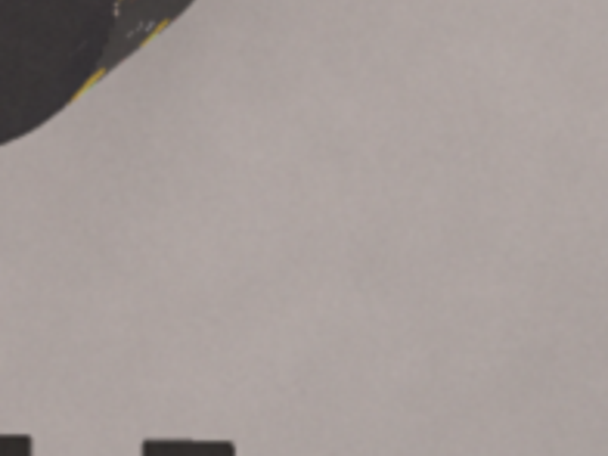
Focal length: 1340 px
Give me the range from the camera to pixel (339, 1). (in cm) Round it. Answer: roughly 34cm
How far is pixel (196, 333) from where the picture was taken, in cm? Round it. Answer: roughly 37cm
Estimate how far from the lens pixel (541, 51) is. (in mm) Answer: roughly 336mm
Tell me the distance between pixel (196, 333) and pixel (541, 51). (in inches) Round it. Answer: roughly 5in
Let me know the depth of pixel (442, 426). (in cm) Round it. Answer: roughly 37cm
